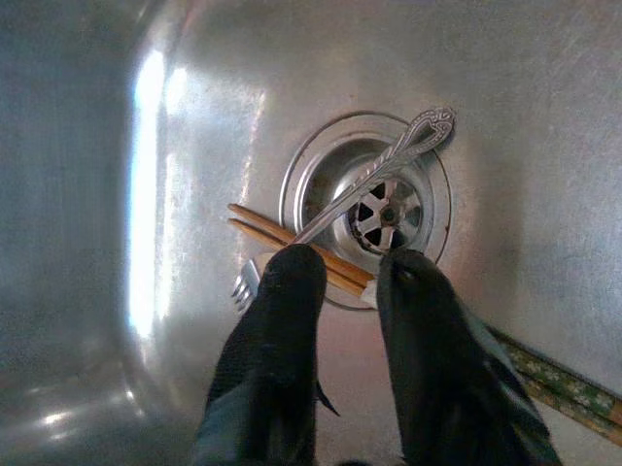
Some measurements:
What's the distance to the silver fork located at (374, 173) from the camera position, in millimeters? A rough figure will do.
204
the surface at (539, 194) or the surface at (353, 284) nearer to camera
surface at (539, 194)
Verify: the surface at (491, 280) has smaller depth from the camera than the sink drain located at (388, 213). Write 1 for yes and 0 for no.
1
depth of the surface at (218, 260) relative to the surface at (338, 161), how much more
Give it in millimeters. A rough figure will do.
40
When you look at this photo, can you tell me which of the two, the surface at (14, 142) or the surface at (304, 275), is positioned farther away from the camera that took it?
surface at (14, 142)
